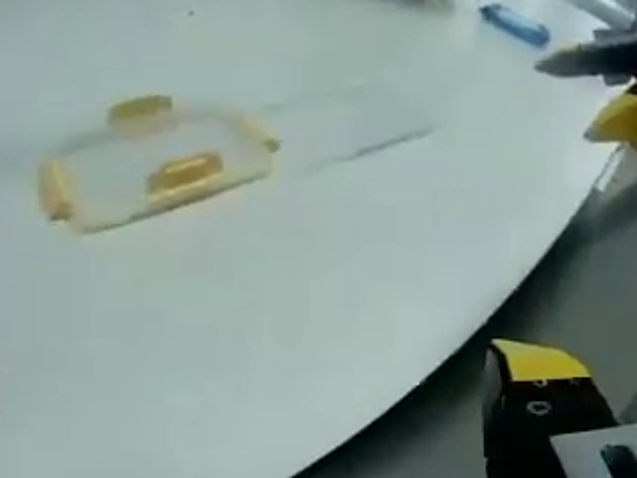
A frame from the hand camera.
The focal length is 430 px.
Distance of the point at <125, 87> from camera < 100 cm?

yes

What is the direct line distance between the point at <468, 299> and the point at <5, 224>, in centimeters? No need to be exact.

They're about 35 cm apart.

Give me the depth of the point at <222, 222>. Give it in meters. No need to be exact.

Estimated at 0.31 m.

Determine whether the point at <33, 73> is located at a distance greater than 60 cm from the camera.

no

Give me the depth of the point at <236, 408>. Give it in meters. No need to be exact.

The depth is 0.22 m.

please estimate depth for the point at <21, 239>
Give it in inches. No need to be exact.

10 in.

